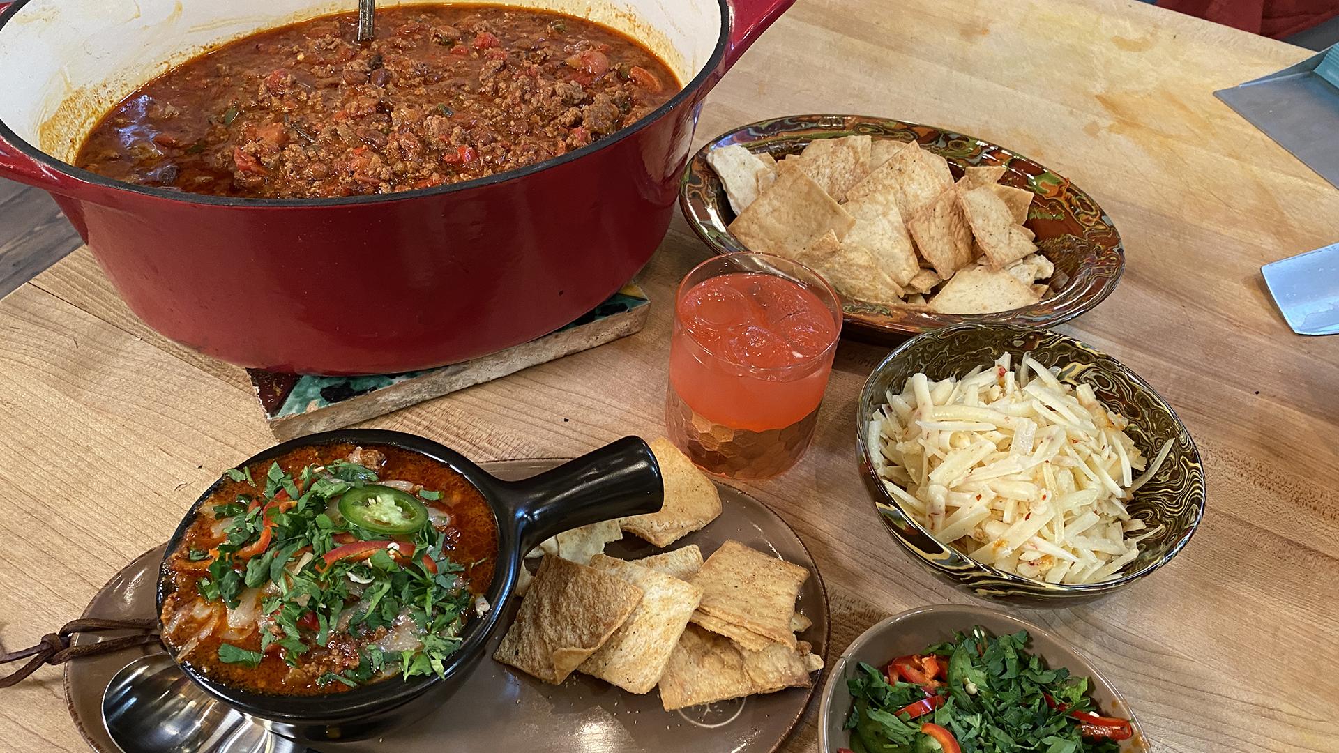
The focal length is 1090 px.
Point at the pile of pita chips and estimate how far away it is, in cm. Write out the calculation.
Location: (889, 224)
Edge pixels: (707, 160), (1050, 267)
Size in the image = √((1050 - 707)² + (267 - 160)²) = 359 px
Actual size ≈ 20.7 cm
Distance = focal length × actual size / size in the image = 1090 × 20.7 / 359 = 62.8 cm
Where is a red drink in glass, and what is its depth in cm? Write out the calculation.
Location: (749, 363)
Edge pixels: (730, 473), (768, 256)
Size in the image = √((768 - 730)² + (473 - 256)²) = 220 px
Actual size ≈ 10.6 cm
Distance = focal length × actual size / size in the image = 1090 × 10.6 / 220 = 52.5 cm
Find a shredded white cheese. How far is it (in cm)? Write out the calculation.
Location: (1015, 469)
Edge pixels: (879, 411), (1155, 530)
Size in the image = √((1155 - 879)² + (530 - 411)²) = 301 px
Actual size ≈ 14.0 cm
Distance = focal length × actual size / size in the image = 1090 × 14.0 / 301 = 50.7 cm
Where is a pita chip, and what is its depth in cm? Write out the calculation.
Location: (565, 618)
Edge pixels: (505, 664), (616, 576)
Size in the image = √((616 - 505)² + (664 - 576)²) = 142 px
Actual size ≈ 5.7 cm
Distance = focal length × actual size / size in the image = 1090 × 5.7 / 142 = 43.8 cm
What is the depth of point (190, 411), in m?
0.557
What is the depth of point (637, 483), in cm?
44.5
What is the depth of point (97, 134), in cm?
56.6
